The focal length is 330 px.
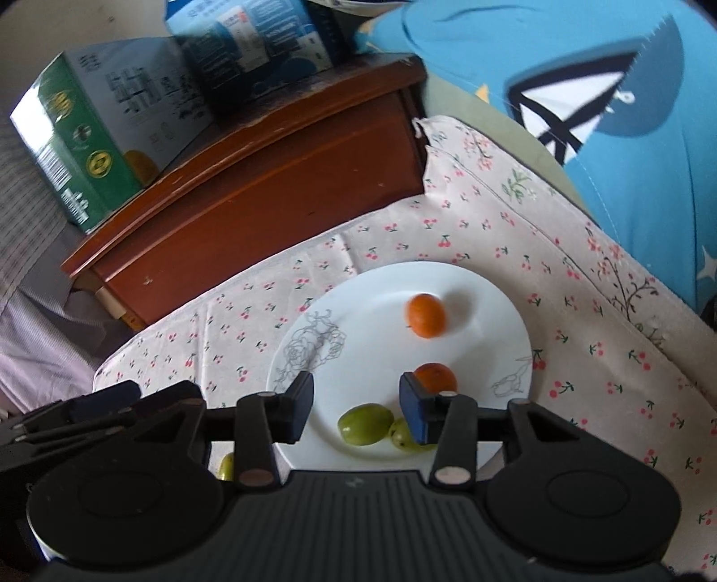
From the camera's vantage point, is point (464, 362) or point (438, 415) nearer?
point (438, 415)

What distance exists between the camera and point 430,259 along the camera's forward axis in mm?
311

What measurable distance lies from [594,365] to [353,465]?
0.180 meters

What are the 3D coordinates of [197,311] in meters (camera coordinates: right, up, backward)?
(-0.201, -0.013, -0.397)

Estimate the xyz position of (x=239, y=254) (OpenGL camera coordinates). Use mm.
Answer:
(-138, 56, -385)

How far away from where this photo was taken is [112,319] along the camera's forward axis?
53.7 cm

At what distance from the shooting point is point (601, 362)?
0.182m

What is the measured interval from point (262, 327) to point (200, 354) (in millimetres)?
86

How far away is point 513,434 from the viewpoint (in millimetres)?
72

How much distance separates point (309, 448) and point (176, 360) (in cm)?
22.9

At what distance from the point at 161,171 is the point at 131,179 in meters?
0.049

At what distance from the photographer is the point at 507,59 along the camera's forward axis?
15.0cm

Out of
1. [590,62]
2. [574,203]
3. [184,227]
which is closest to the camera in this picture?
[590,62]

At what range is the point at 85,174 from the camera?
252mm

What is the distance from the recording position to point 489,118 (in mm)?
210

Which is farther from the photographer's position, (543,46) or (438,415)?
(543,46)

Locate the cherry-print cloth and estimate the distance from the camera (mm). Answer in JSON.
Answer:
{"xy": [597, 358], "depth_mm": 187}

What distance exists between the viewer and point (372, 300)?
0.295 meters
